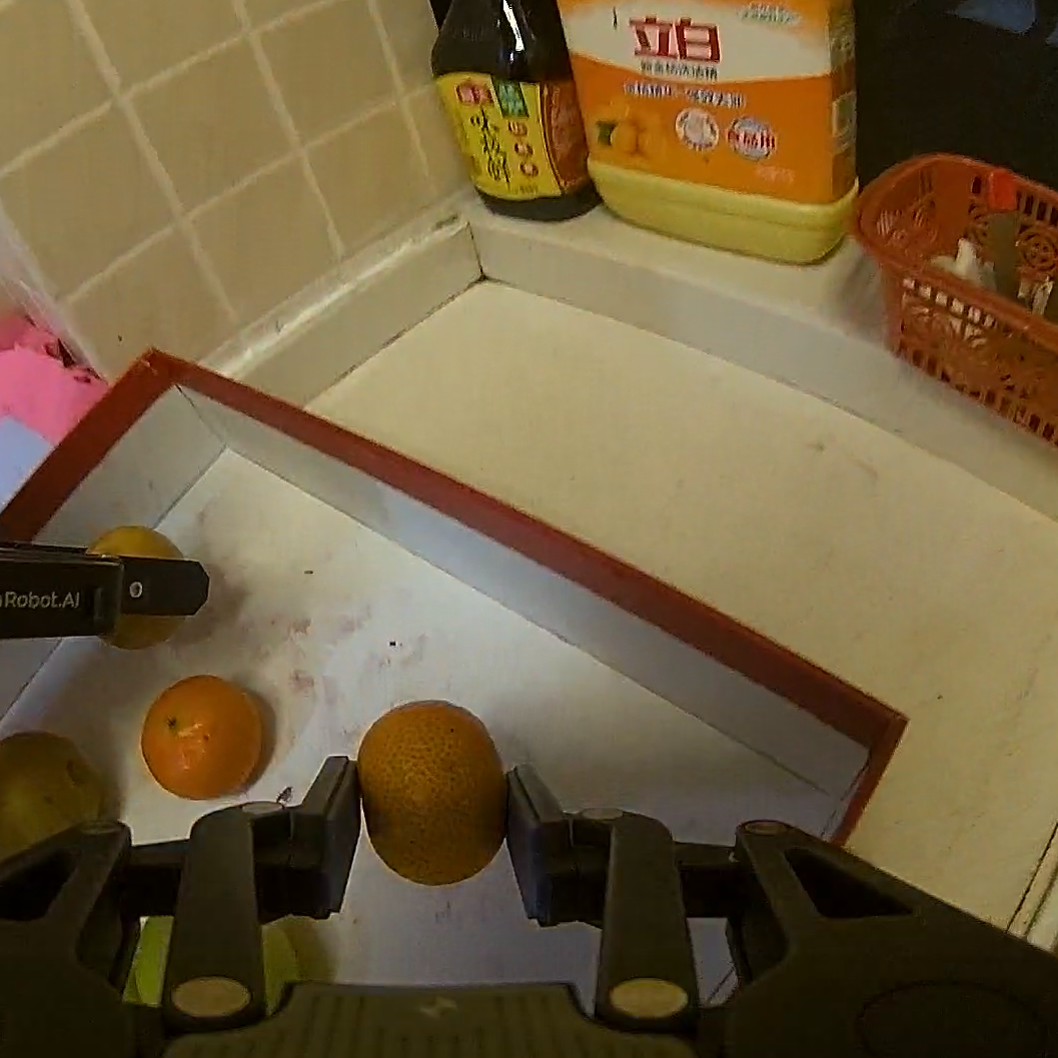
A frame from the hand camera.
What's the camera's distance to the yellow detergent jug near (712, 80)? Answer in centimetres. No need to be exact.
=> 27 centimetres
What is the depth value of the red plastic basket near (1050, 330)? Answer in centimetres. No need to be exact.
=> 19 centimetres
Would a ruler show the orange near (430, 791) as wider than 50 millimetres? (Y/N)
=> N
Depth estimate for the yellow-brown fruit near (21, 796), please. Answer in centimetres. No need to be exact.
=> 22 centimetres
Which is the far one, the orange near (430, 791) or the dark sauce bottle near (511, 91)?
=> the dark sauce bottle
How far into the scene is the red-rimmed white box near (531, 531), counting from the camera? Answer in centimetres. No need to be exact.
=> 19 centimetres
